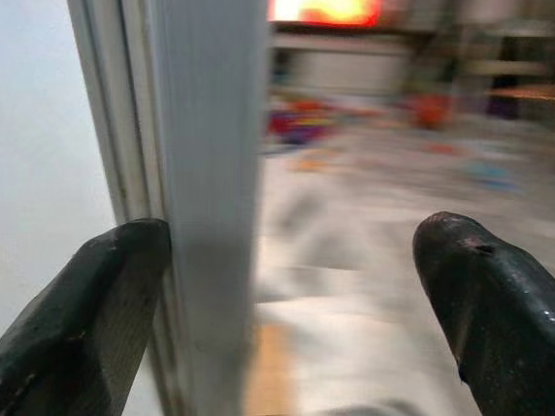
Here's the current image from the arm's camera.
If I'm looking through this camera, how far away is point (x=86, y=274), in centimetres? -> Its depth is about 6.7cm.
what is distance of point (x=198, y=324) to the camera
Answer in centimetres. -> Depth: 11.8cm.
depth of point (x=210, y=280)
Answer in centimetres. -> 10.9cm or so.
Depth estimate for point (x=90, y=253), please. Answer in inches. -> About 2.9in.
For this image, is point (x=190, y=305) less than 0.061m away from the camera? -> no
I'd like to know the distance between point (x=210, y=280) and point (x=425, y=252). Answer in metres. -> Somewhere around 0.057m.
